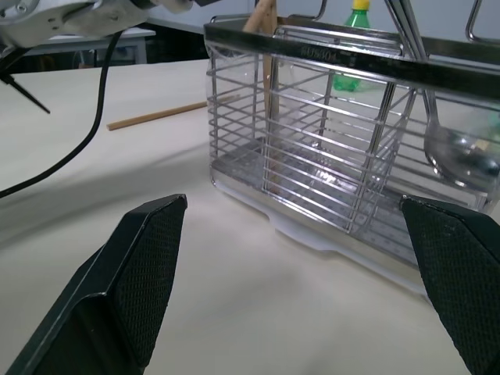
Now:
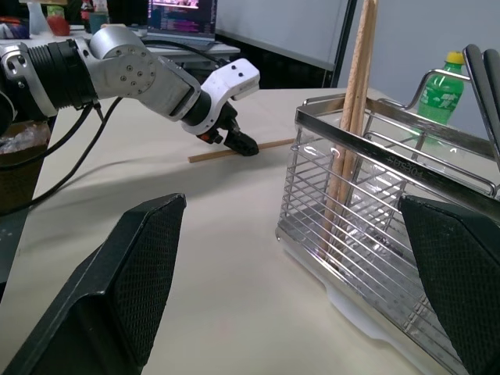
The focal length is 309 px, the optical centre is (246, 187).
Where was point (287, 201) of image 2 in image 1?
[215, 136]
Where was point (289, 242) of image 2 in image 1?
[226, 182]
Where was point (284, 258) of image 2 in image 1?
[224, 201]
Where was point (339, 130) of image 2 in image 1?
[251, 31]
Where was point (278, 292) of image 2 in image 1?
[222, 232]
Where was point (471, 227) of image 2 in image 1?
on the gripper
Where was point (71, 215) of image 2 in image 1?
out of view
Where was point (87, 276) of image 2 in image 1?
on the gripper
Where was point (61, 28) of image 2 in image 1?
out of view
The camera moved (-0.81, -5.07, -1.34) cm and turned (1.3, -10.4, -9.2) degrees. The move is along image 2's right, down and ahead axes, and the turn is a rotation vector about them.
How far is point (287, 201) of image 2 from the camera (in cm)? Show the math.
In image 1: (215, 136)
Lens distortion: small
Without the rotation = (215, 136) rotated by (-1.3, 10.4, 9.2) degrees = (279, 143)
Shift in y = 143 - 201 = -58 px
Pixels from centre = 143 - 187 = -44 px
Depth = (focal length · move down - pixels from centre · move ahead) / shift = (309 · (-5.07) - (-44) · (-1.34)) / (-58) = (-1566.63 - 58.96) / (-58) = -1625.59 / (-58) = 28.0 cm
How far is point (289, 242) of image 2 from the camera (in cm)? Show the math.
In image 1: (226, 182)
Lens distortion: small
Without the rotation = (226, 182) rotated by (-1.3, 10.4, 9.2) degrees = (283, 190)
Shift in y = 190 - 242 = -52 px
Pixels from centre = 190 - 187 = 3 px
Depth = (focal length · move down - pixels from centre · move ahead) / shift = (309 · (-5.07) - 3 · (-1.34)) / (-52) = (-1566.63 - (-4.02)) / (-52) = -1562.61 / (-52) = 30.1 cm
